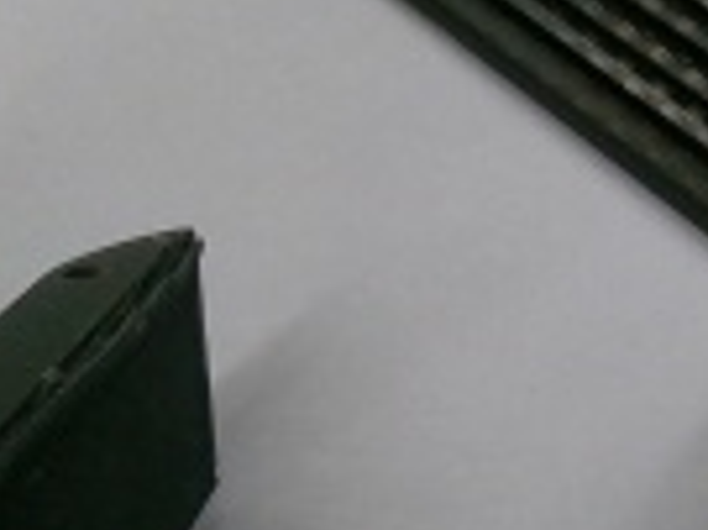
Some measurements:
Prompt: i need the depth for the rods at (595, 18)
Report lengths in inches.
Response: ~5.0 inches

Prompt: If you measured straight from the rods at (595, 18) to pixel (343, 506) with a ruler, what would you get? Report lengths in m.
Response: ~0.061 meters

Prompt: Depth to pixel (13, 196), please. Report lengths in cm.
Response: ~12.1 centimeters

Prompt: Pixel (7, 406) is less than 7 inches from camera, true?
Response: yes

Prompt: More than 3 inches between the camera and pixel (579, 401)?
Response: yes

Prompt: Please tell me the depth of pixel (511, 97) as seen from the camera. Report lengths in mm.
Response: ~125 millimeters

